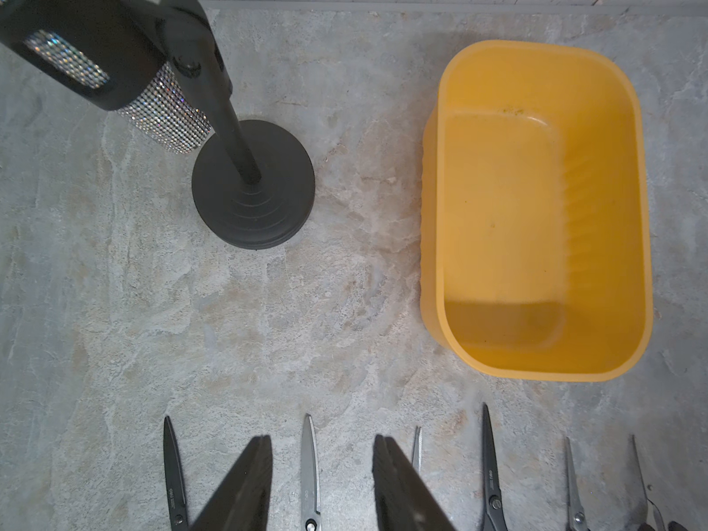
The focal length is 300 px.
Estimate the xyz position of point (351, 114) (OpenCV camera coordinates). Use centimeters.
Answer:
(-0.4, -13.4, 28.6)

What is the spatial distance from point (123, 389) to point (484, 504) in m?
0.32

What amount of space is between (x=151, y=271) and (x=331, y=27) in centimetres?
27.3

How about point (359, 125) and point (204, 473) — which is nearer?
point (204, 473)

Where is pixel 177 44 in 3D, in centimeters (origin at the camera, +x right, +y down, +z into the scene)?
(-6.9, -8.1, 11.2)

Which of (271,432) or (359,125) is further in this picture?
(359,125)

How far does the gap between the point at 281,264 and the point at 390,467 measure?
208mm

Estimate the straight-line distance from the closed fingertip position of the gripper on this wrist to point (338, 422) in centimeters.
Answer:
17.6

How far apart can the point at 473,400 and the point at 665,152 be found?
0.30 m

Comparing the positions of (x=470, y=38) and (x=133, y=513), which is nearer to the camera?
(x=133, y=513)

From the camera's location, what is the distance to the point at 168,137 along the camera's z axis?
6.19 inches

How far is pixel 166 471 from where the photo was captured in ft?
0.74

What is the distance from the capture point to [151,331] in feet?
0.79

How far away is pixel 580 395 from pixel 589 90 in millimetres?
250

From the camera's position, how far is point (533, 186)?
0.30 metres

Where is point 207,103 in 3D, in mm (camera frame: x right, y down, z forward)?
(-73, -75, 143)

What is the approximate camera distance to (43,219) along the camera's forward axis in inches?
9.32

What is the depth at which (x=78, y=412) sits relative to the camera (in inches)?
8.82

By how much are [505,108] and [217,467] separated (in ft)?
1.31

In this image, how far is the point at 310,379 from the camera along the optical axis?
0.834ft

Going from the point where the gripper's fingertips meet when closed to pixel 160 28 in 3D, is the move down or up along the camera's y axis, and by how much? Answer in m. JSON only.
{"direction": "up", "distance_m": 0.136}

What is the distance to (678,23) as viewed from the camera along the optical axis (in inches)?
13.50

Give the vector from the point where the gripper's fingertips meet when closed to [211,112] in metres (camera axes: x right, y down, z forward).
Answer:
(-0.066, -0.127, 0.057)

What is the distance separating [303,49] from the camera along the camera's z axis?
285mm

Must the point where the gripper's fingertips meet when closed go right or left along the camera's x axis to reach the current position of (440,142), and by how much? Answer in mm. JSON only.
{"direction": "right", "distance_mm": 71}
